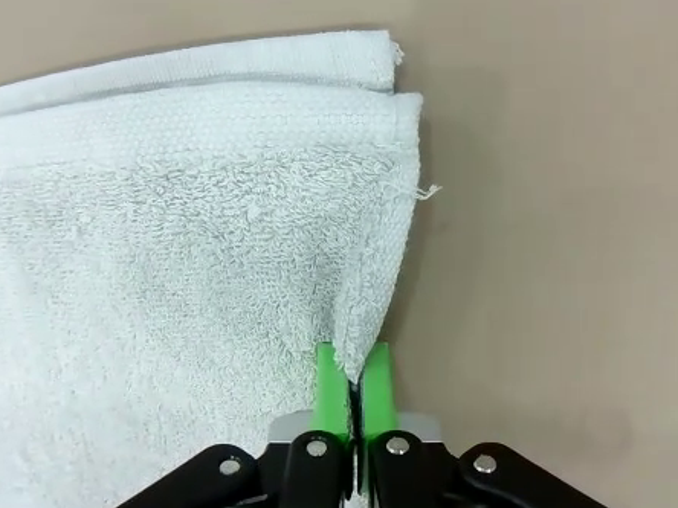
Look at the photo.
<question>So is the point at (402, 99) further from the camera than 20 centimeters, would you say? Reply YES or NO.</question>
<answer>NO</answer>
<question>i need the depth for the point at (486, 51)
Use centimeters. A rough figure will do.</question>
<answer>13 centimeters</answer>
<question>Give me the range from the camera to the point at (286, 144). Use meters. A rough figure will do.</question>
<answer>0.14 meters</answer>
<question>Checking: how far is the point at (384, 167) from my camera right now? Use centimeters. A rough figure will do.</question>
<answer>14 centimeters</answer>
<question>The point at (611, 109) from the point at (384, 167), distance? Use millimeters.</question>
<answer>65 millimeters</answer>
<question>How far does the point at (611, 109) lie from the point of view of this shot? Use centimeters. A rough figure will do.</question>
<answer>14 centimeters</answer>
